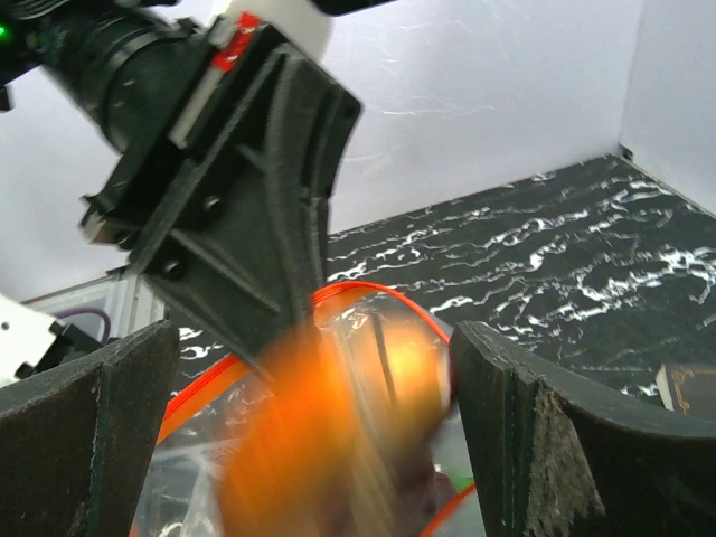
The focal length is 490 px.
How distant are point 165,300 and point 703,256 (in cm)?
61.0

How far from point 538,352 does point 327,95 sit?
408 mm

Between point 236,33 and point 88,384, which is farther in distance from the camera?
point 236,33

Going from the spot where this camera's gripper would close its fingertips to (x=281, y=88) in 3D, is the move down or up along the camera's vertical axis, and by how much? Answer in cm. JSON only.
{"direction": "up", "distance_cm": 7.6}

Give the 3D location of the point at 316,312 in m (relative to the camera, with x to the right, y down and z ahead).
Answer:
(-0.015, 0.016, 0.176)

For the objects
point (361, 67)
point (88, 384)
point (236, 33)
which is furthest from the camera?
point (361, 67)

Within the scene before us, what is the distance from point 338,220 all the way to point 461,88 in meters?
0.255

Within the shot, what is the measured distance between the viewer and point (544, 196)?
2.323 feet

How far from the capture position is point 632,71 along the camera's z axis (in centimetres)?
72.4

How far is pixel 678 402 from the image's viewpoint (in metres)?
0.420

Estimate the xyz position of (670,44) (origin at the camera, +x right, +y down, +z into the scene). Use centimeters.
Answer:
(41.0, -29.4, 64.8)

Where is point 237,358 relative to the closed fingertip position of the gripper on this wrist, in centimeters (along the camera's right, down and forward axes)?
(-3.4, 1.7, 4.2)

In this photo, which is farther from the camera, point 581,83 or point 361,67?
point 581,83

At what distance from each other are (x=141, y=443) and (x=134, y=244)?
0.279ft

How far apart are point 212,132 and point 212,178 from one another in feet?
0.052

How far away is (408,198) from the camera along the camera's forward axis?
2.462 feet

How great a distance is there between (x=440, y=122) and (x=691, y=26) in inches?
12.67

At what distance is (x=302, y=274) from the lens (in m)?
0.170

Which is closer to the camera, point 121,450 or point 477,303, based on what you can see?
point 121,450

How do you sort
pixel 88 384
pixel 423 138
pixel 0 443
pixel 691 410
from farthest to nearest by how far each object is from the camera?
1. pixel 423 138
2. pixel 691 410
3. pixel 88 384
4. pixel 0 443

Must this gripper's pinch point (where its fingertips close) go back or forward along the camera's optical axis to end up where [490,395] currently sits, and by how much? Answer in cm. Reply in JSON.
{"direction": "back", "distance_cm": 3.4}

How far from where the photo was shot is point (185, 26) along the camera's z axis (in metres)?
0.200

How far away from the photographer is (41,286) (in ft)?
2.314

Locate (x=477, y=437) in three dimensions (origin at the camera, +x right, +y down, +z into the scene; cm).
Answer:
(3.1, 4.4, 12.6)

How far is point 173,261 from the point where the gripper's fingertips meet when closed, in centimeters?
6.7

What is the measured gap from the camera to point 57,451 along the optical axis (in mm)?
80

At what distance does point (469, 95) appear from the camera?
68.8 centimetres
